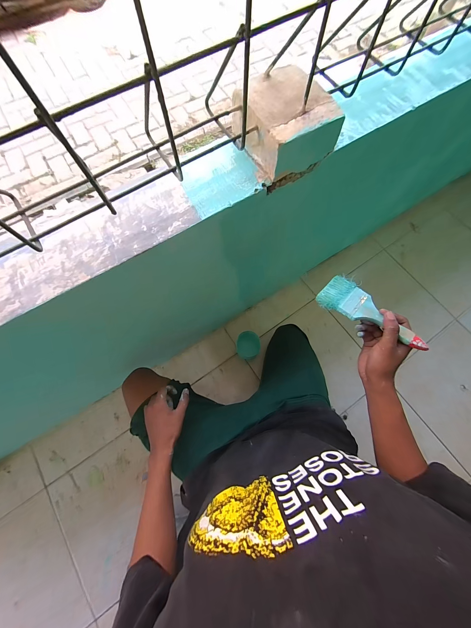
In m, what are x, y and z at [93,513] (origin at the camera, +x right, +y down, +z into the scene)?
(-0.467, 0.654, 0.750)

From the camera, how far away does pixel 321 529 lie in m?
0.230

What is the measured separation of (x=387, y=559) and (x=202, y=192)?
468 millimetres

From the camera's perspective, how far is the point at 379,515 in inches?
8.81

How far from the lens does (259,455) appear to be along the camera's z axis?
1.321 ft

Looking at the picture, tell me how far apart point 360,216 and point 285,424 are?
2.522 feet

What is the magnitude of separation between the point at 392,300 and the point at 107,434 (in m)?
1.279

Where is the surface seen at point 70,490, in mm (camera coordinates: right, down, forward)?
(-552, 591, 764)

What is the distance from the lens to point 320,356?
908 millimetres

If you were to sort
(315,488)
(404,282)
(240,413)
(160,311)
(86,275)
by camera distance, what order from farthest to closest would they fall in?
(404,282) > (160,311) > (240,413) > (86,275) > (315,488)

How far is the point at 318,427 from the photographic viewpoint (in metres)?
0.549

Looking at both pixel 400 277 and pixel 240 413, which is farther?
pixel 400 277

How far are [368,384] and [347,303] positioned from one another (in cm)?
15.1

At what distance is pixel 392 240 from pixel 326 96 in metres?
0.912

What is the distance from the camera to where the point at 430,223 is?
104.4cm

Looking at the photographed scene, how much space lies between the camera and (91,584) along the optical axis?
700 millimetres

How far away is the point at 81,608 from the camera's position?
2.254ft

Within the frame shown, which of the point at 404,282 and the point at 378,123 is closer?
the point at 378,123

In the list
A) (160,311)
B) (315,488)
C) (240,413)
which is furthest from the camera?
(160,311)

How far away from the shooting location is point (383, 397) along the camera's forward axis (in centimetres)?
39.6

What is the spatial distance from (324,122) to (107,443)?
105.3 centimetres

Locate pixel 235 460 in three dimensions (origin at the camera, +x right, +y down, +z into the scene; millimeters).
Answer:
(0, 264, 412)

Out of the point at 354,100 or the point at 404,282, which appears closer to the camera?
the point at 354,100
